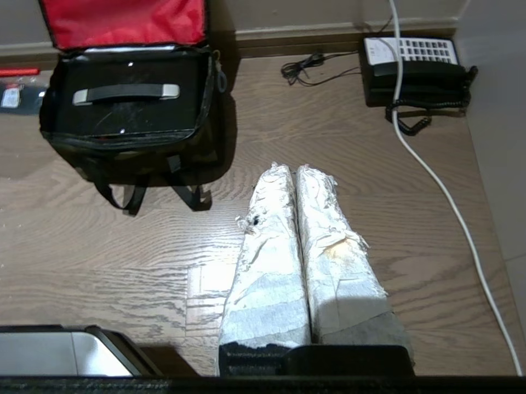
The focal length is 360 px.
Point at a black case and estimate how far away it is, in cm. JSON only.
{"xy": [131, 137], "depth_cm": 61.2}
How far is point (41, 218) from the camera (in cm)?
73.1
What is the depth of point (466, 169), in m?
0.722
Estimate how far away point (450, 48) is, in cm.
78.5
